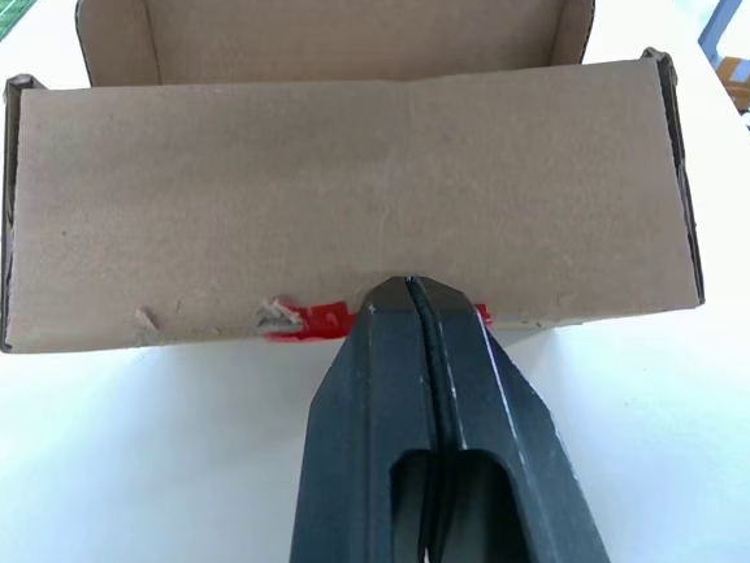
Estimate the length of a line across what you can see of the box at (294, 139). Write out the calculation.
Physical size ≈ 14.5 cm
Endpoints: (7, 155), (678, 119)
Apparent size = sqrt((678 - 7)^2 + (155 - 119)^2) = 672 px
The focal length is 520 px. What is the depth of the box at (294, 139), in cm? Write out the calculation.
Depth = focal length * physical size / apparent size = 520 * 14.5 / 672 = 11.2 cm
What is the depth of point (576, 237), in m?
0.108
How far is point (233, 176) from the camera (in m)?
0.107
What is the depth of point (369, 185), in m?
0.108
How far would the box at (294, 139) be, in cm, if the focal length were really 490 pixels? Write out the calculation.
Depth = focal length * physical size / apparent size = 490 * 14.5 / 672 = 10.6 cm
